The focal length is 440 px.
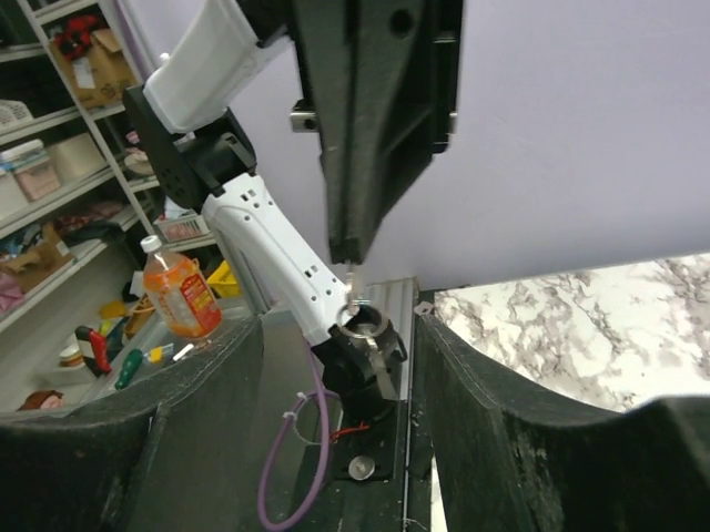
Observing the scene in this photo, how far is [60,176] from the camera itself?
7.158 feet

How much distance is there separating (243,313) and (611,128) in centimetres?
69.4

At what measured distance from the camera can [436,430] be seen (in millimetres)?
114

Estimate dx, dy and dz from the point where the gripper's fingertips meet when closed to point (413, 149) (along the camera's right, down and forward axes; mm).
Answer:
(30, -71, 40)

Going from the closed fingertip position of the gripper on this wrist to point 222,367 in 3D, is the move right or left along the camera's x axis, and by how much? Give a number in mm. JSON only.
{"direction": "left", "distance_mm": 25}

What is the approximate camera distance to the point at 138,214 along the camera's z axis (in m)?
2.37

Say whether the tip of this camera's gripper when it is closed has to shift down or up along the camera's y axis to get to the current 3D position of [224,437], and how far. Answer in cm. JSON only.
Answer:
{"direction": "down", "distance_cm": 2.0}

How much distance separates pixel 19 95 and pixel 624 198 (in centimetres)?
263.6

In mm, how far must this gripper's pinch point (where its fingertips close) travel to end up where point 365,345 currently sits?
325

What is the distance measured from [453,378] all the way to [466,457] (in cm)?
1.6

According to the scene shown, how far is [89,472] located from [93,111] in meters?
2.59

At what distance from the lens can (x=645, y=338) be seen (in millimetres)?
529

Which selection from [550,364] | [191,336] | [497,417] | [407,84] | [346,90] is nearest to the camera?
[497,417]

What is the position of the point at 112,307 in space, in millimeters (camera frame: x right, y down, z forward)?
(-1479, 236, 2604)

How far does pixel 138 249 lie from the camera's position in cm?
275.9

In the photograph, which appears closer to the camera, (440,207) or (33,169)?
(440,207)

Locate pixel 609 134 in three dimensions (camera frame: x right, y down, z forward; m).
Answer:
(0.355, -0.189, 0.609)

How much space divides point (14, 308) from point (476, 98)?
202.6 centimetres

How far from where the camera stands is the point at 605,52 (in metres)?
0.56

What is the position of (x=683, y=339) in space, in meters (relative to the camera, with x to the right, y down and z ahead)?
(0.387, 0.085, 0.511)

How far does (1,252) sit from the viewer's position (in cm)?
179.8

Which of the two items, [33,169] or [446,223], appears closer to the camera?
[446,223]

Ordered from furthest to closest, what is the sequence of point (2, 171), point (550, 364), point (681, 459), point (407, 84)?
point (2, 171) → point (550, 364) → point (407, 84) → point (681, 459)

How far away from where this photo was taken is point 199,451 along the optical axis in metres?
0.09

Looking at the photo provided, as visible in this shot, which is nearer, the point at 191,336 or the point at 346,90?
the point at 346,90

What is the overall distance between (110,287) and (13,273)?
0.87 metres

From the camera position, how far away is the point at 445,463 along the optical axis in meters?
0.10
